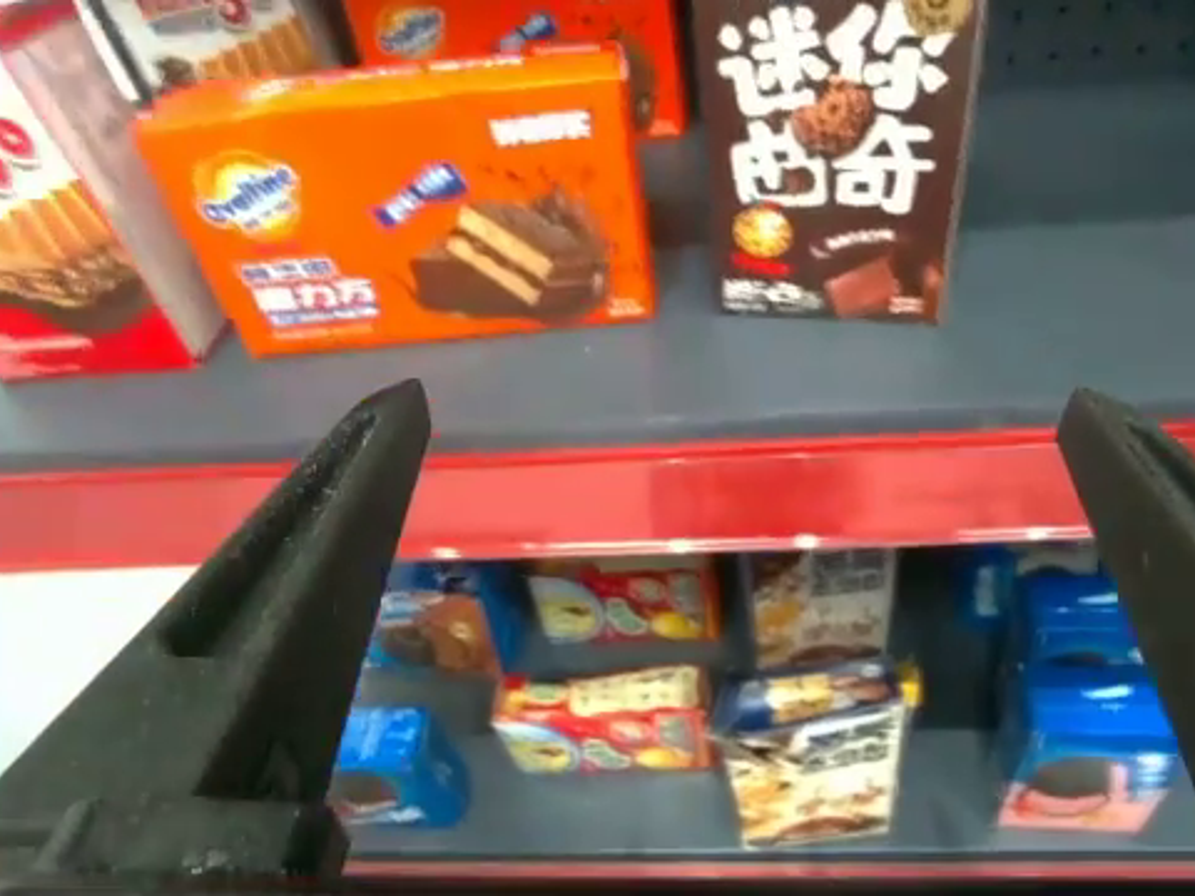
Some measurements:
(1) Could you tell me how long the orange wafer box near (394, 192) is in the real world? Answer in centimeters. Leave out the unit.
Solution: 17.5
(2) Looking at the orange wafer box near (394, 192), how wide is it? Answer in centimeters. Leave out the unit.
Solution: 10.3
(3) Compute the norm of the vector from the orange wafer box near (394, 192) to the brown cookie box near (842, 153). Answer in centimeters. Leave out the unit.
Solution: 16.1
